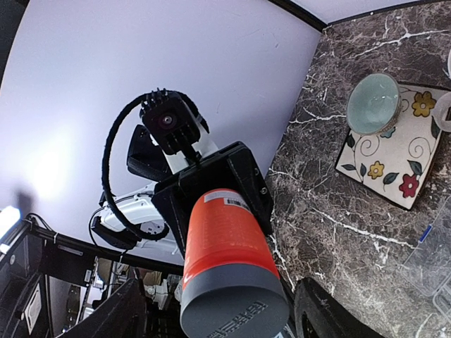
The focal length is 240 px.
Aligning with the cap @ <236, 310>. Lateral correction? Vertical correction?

0.3 inches to the right; 0.3 inches down

